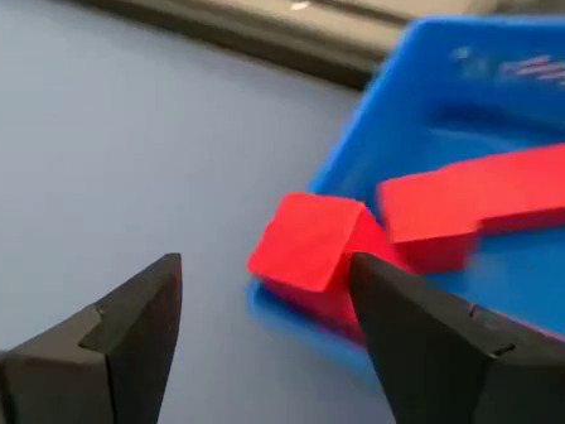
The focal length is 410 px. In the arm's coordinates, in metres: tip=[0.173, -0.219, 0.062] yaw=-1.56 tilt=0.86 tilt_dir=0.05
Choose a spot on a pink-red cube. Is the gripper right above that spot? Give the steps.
Pink-red cube: pixel (315, 240)
Going straight down, the gripper lands at: (264, 276)
Gap right in the image: about 0.015 m
Gap up in the image: about 0.009 m
Image right, in the arm's axes = (cos(yaw), sin(yaw)) = (cos(-1.56), sin(-1.56)) = (0.011, -1.000)
Image up, in the arm's axes = (-sin(yaw), cos(yaw)) = (1.000, 0.011)
Move = gap right * image right + gap up * image up = 0.015 * (0.011, -1.000) + 0.009 * (1.000, 0.011) = (0.009, -0.015) m
Goal = tip + move = (0.173, -0.219) + (0.009, -0.015) = (0.182, -0.234) m
Distance to move = sqrt(0.009^2 + (-0.015)^2) = 0.017 m
Lined up (within 0.02 m)? 0.017 < 0.02, so yes
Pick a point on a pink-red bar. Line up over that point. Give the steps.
Pink-red bar: pixel (502, 203)
Going straight down, the gripper lands at: (264, 276)
Gap right in the image: about 0.093 m
Gap up in the image: about 0.035 m
Image right, in the arm's axes = (cos(yaw), sin(yaw)) = (cos(-1.56), sin(-1.56)) = (0.011, -1.000)
Image up, in the arm's axes = (-sin(yaw), cos(yaw)) = (1.000, 0.011)
Move = gap right * image right + gap up * image up = 0.093 * (0.011, -1.000) + 0.035 * (1.000, 0.011) = (0.036, -0.093) m
Goal = tip + move = (0.173, -0.219) + (0.036, -0.093) = (0.209, -0.312) m
Distance to move = sqrt(0.036^2 + (-0.093)^2) = 0.100 m
Lined up before the move (within 0.02 m)? 0.100 >= 0.02, so no
